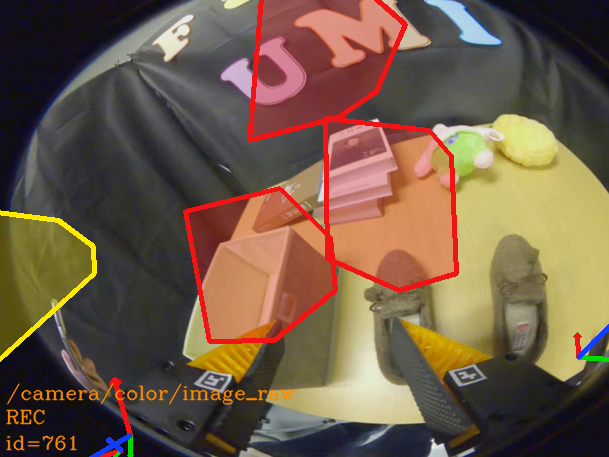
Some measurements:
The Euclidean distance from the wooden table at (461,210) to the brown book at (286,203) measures 446 millimetres.
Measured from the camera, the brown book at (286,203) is 618 millimetres away.
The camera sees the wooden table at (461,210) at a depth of 360 millimetres.
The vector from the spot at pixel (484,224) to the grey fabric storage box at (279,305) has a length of 384 millimetres.
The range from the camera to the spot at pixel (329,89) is 650 millimetres.
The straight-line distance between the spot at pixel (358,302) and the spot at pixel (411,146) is 579 millimetres.
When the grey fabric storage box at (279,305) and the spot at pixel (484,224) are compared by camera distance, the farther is the spot at pixel (484,224).
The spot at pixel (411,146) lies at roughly 611 millimetres from the camera.
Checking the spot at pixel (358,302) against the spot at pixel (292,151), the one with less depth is the spot at pixel (358,302).
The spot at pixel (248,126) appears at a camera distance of 820 millimetres.
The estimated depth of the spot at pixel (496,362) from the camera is 47 millimetres.
